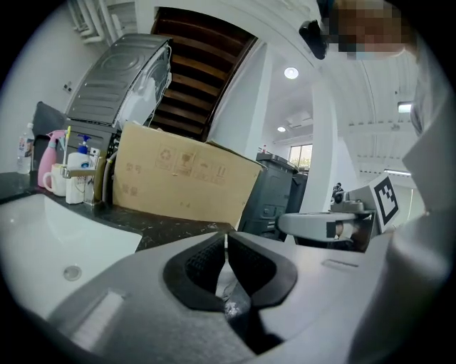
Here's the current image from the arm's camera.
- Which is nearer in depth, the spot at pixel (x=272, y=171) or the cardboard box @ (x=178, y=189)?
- the cardboard box @ (x=178, y=189)
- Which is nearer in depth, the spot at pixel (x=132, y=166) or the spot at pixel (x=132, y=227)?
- the spot at pixel (x=132, y=227)
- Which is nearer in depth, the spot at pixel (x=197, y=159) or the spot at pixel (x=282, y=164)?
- the spot at pixel (x=197, y=159)
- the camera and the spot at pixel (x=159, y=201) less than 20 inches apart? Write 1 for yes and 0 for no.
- 1
